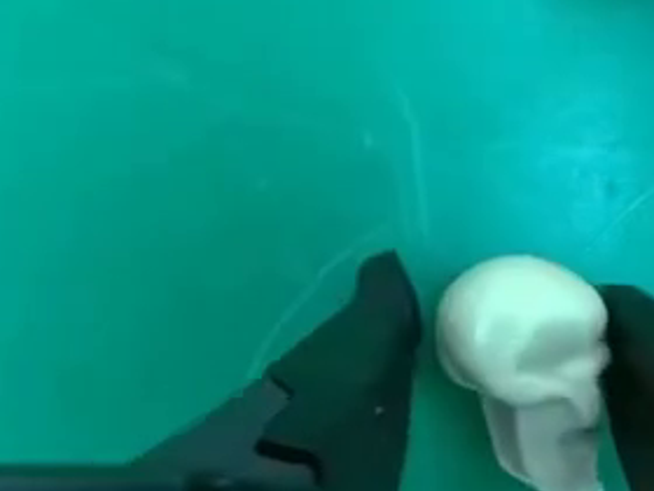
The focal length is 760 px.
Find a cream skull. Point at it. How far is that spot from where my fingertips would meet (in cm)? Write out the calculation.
Where the fingertips would meet: pixel (514, 314), depth ~ 10.9 cm
Cream skull: pixel (522, 358), depth ~ 9.0 cm
Ahead = object depth - fingertip depth = 9.0 - 10.9 = -1.9 cm
Right of the fingertips ~ -0.1 cm
Down from the fingertips ~ 0.2 cm
Distance = sqrt(ahead**2 + right**2 + down**2) = sqrt((-1.9)**2 + (-0.1)**2 + 0.2**2) = 1.9 cm
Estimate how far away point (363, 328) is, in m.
0.09
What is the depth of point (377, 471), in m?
0.08
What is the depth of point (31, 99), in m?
0.10
